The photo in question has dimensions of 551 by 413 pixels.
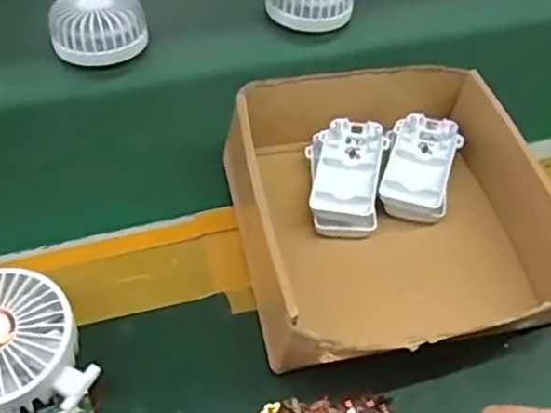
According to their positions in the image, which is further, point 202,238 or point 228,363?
point 202,238

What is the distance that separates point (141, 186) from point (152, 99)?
0.284 ft

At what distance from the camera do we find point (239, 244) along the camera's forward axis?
459mm

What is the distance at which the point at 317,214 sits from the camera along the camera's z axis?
1.503 feet

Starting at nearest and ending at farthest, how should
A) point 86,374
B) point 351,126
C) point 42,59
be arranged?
point 86,374
point 351,126
point 42,59

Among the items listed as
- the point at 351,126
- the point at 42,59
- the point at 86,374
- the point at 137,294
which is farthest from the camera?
the point at 42,59

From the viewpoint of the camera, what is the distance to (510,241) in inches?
18.45

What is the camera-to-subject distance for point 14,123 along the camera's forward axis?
58.2cm

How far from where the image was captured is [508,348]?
422 mm

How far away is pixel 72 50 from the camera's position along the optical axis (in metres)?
0.574

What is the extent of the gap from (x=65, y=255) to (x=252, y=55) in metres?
0.299

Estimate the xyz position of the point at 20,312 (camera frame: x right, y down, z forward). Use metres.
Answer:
(-0.151, 0.063, 0.379)

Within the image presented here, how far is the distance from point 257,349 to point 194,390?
0.153 feet

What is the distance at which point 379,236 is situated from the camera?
47.1 cm

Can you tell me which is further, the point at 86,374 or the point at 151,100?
the point at 151,100

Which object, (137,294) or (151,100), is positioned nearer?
(137,294)

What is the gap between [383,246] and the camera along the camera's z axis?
46.7cm

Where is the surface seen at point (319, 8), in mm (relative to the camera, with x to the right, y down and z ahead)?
(43, -192, 625)

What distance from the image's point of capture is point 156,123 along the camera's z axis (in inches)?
24.94

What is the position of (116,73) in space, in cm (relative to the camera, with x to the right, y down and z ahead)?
(-15.2, -12.7, 61.4)

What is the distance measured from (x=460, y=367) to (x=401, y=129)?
193 mm

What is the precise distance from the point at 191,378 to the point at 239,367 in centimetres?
3.1

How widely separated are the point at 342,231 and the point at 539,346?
15.0 cm
